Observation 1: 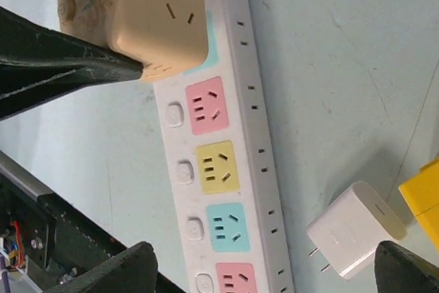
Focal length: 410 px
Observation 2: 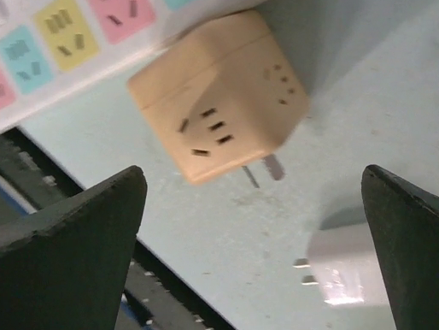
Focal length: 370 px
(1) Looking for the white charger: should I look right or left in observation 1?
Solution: right
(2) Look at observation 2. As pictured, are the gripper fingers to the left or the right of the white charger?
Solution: left
